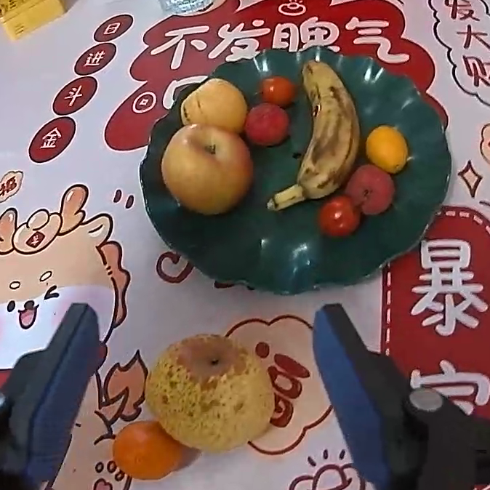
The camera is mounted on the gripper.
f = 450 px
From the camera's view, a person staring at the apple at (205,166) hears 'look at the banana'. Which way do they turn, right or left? right
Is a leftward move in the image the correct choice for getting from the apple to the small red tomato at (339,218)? no
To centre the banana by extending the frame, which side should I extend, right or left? right
